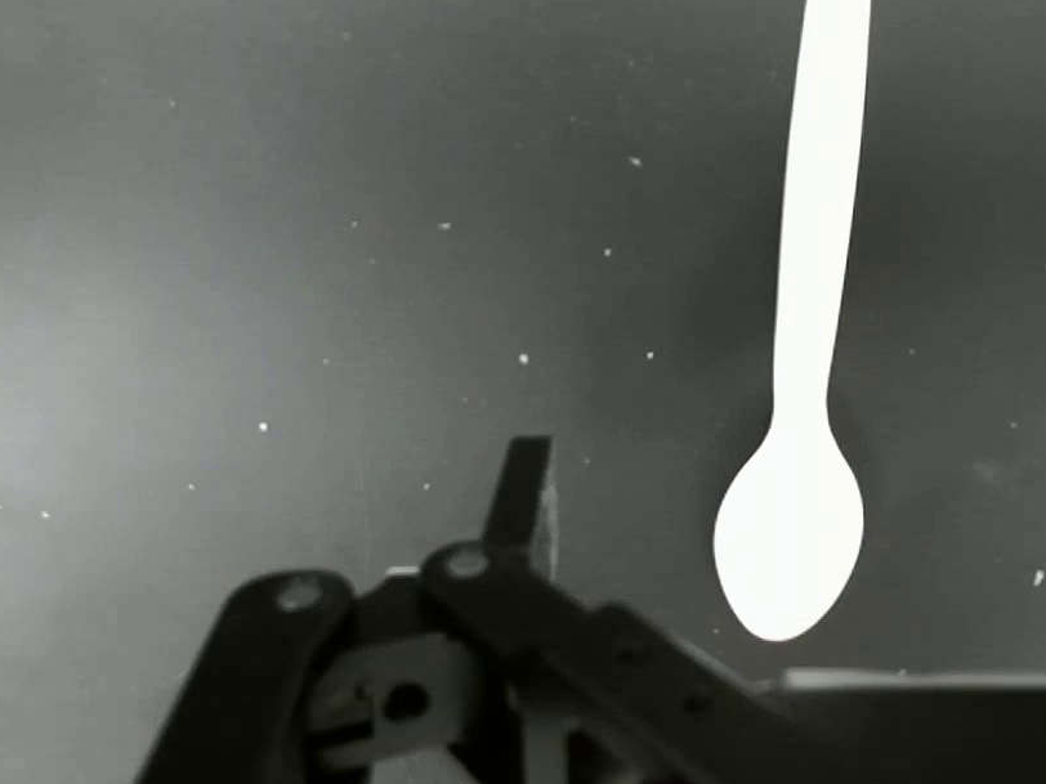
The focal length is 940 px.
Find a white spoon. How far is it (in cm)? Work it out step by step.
Pixel: (817, 280)
Edge pixels: (769, 641), (868, 70)
Span in the image = √((868 − 769)² + (641 − 70)²) = 580 px
True span ≈ 12.7 cm
Distance = focal length × true span ÷ span in the image = 940 × 12.7 ÷ 580 = 20.6 cm
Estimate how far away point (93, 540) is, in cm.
20.5
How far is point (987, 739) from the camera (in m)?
0.089
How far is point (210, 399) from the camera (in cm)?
19.5
